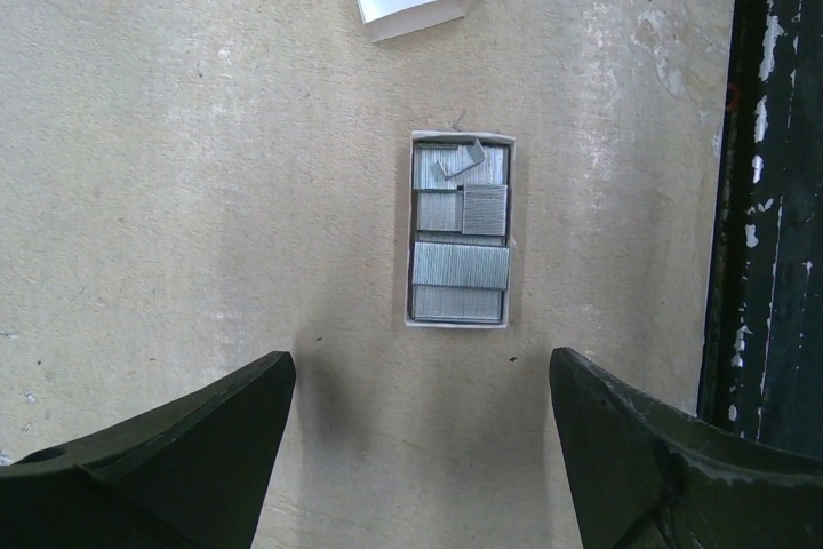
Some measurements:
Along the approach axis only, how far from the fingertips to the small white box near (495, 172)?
approximately 3.8 centimetres
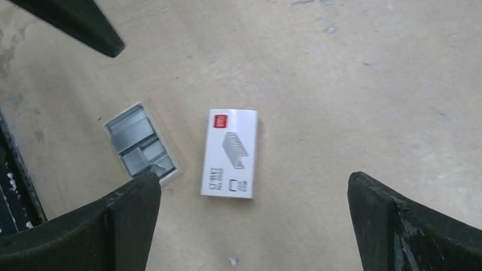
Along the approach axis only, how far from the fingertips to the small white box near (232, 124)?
approximately 6.4 centimetres
